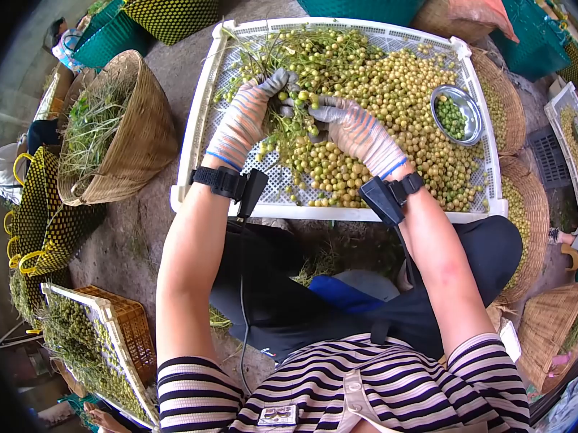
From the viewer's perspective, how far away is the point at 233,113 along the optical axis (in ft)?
0.856

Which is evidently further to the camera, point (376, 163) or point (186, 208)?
point (376, 163)

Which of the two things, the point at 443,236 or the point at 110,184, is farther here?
the point at 110,184

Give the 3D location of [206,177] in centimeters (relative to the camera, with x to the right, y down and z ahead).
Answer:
(-10.3, -4.8, 26.0)

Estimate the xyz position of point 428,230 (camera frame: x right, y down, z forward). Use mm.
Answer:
(191, 21, 263)

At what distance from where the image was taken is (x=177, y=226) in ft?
0.808

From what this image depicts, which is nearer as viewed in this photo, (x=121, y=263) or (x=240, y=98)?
(x=240, y=98)

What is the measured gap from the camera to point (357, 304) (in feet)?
1.751

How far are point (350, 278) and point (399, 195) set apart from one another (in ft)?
1.139

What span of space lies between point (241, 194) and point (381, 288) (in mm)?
462

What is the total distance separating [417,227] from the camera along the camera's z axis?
0.900 ft

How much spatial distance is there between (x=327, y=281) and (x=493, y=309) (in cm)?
65.0

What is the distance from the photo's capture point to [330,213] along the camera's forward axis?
42.4 cm

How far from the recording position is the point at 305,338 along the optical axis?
36.6cm

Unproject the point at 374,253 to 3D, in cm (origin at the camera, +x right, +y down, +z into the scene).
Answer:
(30.0, 13.2, 74.0)

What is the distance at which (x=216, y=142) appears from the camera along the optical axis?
0.266m

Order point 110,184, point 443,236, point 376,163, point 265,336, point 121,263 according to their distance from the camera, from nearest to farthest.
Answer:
point 443,236
point 376,163
point 265,336
point 110,184
point 121,263

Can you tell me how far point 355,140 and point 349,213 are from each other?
0.167 metres

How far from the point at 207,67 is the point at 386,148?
538 millimetres

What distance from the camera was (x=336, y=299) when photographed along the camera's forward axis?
52.6 centimetres

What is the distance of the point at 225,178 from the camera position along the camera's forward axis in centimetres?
26.1

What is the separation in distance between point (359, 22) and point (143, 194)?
108.7cm

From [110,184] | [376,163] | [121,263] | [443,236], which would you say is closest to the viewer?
[443,236]
